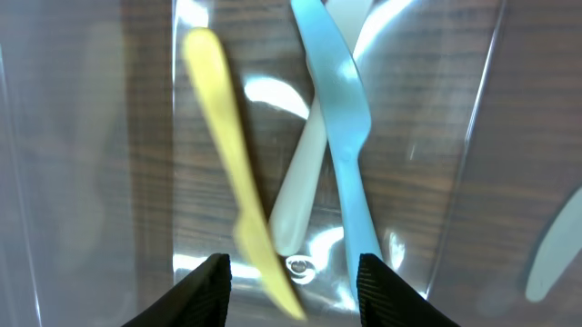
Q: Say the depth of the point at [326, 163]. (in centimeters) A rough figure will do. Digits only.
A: 16
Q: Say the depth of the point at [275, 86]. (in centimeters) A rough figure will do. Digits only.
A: 15
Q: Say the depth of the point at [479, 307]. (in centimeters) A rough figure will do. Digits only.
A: 18
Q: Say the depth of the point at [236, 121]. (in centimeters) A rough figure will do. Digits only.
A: 16
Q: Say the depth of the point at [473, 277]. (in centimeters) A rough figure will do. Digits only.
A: 18
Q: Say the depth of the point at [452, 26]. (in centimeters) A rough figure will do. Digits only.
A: 14
